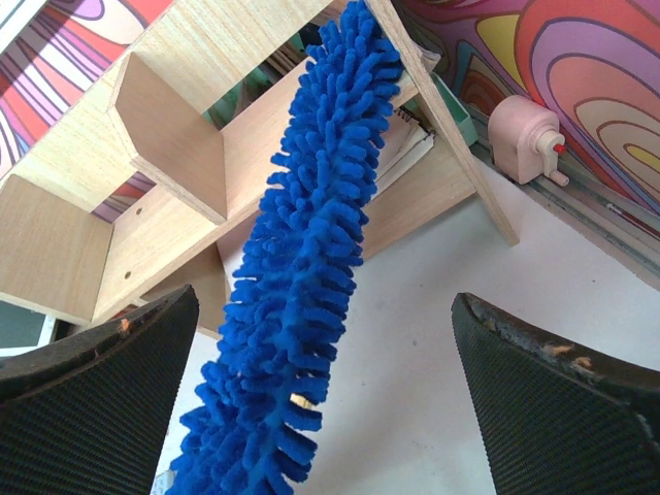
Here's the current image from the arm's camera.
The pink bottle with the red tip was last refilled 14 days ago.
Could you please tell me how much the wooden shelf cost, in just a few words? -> Can't tell from the photo.
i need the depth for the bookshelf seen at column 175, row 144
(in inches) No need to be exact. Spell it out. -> Thirteen inches
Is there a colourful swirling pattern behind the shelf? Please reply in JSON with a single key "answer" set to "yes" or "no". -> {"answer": "yes"}
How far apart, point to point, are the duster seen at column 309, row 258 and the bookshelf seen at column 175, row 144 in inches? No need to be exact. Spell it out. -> Seven inches
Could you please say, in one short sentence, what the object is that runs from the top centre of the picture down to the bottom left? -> It is a fluffy blue duster.
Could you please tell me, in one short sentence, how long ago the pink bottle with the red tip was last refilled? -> It was last refilled 14 days ago.
